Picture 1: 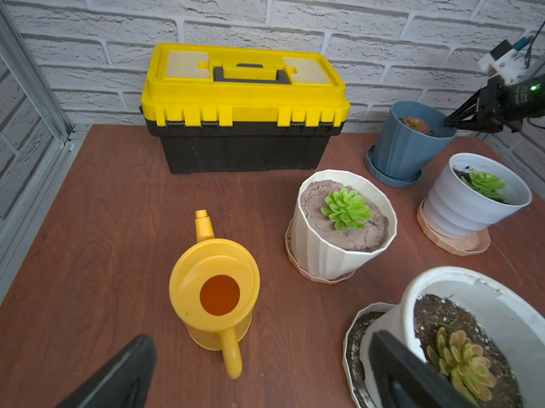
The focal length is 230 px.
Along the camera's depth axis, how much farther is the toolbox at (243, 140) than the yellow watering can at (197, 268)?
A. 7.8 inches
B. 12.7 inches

A.

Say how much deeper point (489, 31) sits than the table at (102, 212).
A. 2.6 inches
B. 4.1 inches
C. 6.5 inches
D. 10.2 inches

C.

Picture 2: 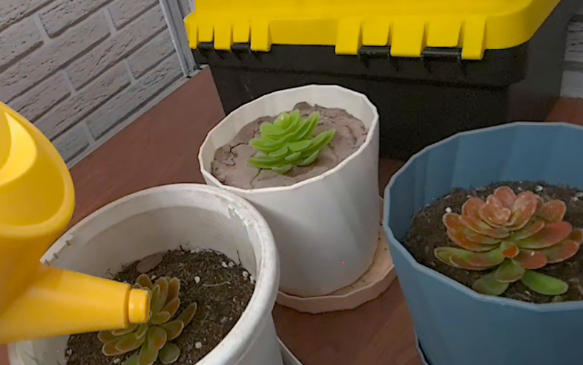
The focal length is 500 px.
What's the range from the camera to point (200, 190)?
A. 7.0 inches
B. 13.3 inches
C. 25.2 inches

B.

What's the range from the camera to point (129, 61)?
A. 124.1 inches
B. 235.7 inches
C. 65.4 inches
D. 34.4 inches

D.

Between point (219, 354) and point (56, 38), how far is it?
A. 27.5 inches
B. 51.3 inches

A.

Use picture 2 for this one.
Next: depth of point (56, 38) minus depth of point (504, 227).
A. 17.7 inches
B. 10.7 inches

A.

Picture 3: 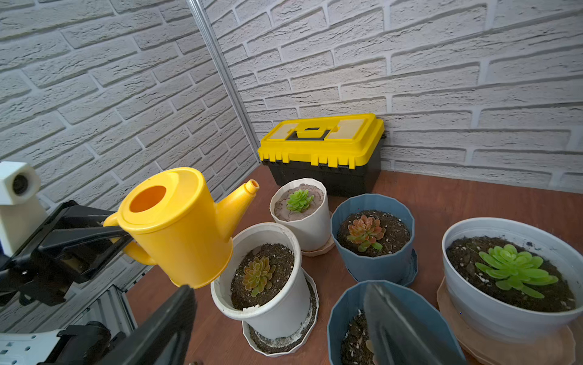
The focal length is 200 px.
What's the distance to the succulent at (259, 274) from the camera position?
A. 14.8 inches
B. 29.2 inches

A.

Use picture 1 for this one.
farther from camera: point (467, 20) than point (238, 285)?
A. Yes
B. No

A.

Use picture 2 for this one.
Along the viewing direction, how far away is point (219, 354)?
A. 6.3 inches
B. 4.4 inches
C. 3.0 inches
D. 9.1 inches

D.

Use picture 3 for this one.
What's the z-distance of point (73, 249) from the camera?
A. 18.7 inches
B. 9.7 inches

B.

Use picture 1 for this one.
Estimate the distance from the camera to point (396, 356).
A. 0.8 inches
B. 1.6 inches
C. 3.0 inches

C.

